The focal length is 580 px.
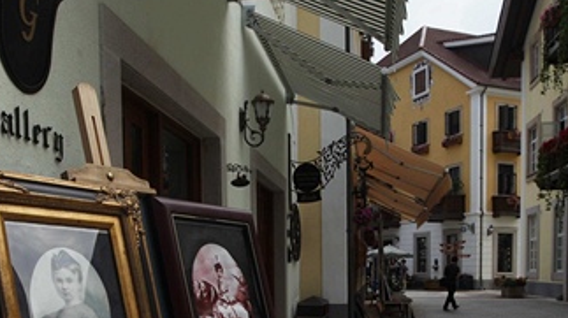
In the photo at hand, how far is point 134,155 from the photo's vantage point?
348cm

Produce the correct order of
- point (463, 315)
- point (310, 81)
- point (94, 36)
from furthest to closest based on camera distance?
1. point (463, 315)
2. point (310, 81)
3. point (94, 36)

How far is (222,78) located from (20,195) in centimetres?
375

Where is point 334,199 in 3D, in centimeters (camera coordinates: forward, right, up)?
(854, 77, -61)

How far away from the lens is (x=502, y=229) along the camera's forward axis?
94.0 feet

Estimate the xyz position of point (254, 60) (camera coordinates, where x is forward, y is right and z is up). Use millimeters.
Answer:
(6418, -319, 1062)

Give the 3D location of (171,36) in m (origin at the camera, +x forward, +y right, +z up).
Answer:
(3.59, -0.68, 0.74)

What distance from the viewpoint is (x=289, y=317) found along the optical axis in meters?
7.53

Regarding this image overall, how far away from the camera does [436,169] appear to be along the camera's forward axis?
10509 millimetres

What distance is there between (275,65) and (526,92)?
679 inches

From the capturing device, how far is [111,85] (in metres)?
2.69

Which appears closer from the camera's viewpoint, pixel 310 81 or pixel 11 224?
pixel 11 224

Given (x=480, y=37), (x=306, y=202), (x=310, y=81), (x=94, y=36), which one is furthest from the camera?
(x=480, y=37)

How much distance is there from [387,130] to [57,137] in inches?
226

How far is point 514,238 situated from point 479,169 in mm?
4029

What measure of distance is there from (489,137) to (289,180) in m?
23.2

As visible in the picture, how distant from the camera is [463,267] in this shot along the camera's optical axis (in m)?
29.1

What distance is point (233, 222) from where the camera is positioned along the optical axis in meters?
1.71

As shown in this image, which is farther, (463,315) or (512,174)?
(512,174)

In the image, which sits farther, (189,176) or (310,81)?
(310,81)

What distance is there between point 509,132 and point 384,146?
19.7 metres

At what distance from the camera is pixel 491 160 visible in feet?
95.0

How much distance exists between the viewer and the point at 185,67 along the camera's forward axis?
3858 mm
